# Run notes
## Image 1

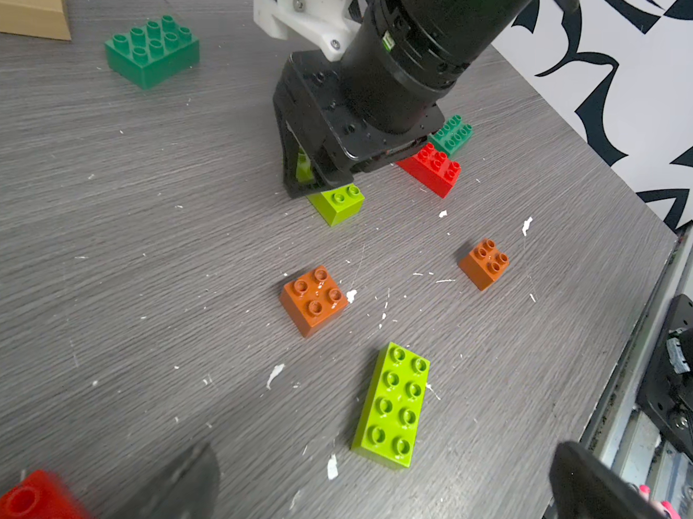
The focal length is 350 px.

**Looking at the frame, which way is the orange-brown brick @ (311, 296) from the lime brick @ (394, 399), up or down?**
up

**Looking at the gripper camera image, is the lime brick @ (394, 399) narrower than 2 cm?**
no

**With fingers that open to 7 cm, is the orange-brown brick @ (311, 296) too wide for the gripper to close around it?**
no

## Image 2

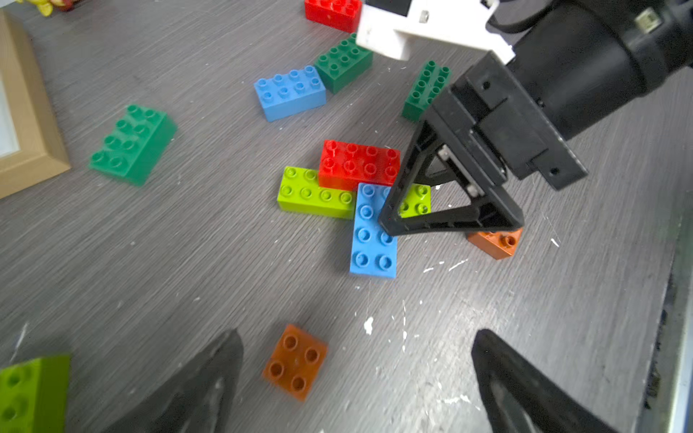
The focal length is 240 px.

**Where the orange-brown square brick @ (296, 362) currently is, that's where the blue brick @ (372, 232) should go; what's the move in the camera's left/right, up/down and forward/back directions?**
left by 5.1 cm, down by 7.7 cm, back by 1.8 cm

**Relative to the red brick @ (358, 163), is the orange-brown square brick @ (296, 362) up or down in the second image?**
down

